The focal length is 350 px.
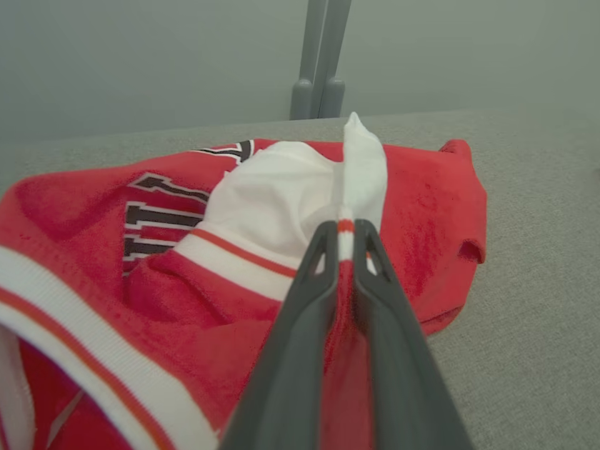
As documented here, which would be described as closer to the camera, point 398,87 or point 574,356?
point 574,356

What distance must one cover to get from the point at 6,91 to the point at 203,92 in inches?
11.06

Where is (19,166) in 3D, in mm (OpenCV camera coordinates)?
(-219, -46, 287)

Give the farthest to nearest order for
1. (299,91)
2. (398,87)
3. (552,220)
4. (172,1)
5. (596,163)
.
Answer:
(398,87) > (299,91) > (172,1) > (596,163) > (552,220)

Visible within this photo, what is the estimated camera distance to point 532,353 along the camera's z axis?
0.228m

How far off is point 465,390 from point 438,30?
68.6 centimetres

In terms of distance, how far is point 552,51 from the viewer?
2.519 feet

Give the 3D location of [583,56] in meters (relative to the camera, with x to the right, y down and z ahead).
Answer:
(0.737, -0.441, 0.806)

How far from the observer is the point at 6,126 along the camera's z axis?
0.569 metres

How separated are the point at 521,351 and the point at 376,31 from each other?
1.971 ft

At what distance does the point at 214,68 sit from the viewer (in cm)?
59.4

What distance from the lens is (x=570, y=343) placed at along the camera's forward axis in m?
0.235

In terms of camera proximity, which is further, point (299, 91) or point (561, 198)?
point (299, 91)

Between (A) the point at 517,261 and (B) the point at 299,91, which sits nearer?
(A) the point at 517,261

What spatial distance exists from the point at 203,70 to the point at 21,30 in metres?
0.241

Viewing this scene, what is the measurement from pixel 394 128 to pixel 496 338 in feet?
0.831

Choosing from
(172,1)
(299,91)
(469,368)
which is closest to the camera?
(469,368)

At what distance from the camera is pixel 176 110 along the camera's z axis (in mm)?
634

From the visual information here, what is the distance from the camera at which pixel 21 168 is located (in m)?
0.286

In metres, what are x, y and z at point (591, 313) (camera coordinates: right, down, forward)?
(0.232, 0.071, 0.254)

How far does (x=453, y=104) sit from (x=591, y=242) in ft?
2.044

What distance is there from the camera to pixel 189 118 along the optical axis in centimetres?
65.2

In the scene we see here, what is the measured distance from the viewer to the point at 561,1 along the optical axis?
0.664m
